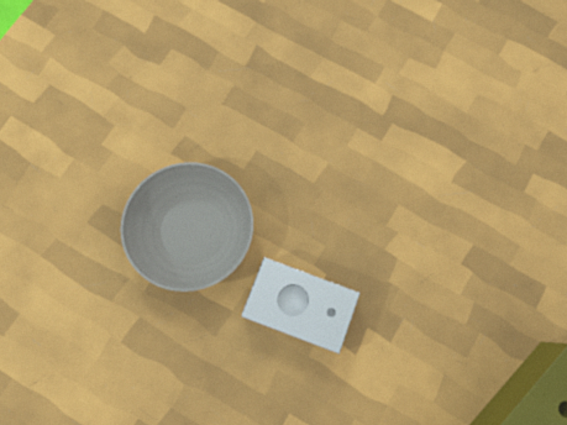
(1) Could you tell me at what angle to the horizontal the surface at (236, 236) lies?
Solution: 38°
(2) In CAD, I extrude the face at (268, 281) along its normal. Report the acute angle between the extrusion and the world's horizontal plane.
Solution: 90°
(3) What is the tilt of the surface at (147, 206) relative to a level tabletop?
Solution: 42°
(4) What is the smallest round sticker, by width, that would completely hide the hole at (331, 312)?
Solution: 0.6 centimeters
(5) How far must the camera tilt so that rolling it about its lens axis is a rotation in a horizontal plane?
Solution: 13°
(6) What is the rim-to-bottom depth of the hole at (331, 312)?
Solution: 0.9 centimeters
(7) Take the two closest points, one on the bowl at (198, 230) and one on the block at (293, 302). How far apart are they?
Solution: 1.2 centimeters
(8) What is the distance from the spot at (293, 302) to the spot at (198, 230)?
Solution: 9.0 centimeters
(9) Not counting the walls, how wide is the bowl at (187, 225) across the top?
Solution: 9.0 centimeters
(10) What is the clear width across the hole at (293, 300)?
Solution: 2.2 centimeters
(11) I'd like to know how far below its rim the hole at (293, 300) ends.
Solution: 0.9 centimeters
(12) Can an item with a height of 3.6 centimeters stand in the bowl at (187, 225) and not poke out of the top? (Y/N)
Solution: N
